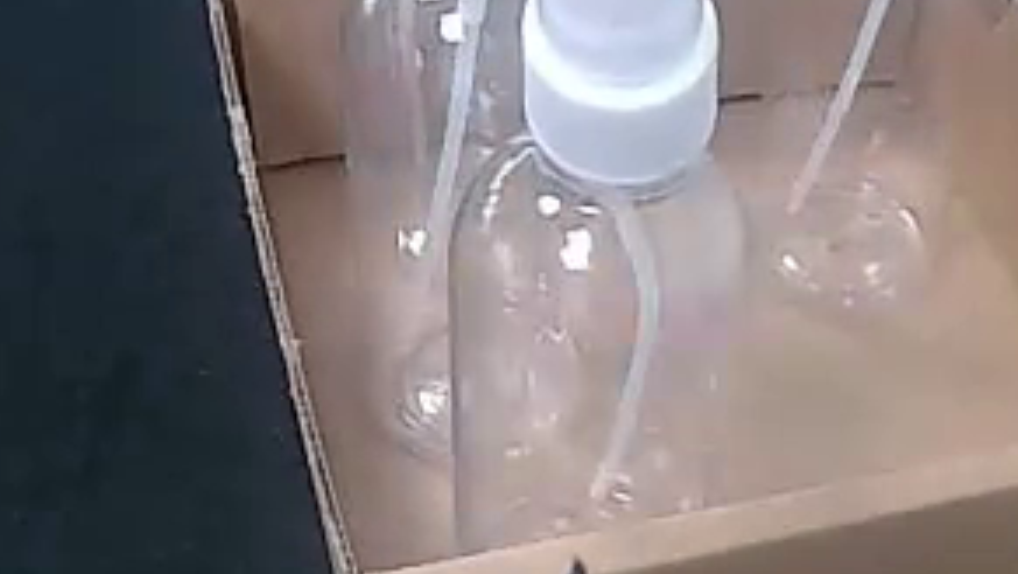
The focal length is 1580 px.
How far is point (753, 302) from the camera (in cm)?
32.7
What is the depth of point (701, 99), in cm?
18.2
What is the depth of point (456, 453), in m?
0.248
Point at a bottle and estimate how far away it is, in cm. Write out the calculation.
Position in the image: (599, 229)
Edge pixels: (477, 180), (725, 180)
Span in pixels = 725 - 477 = 248 px
Physical span ~ 3.4 cm
Depth = focal length * physical span / span in pixels = 1580 * 3.4 / 248 = 21.7 cm
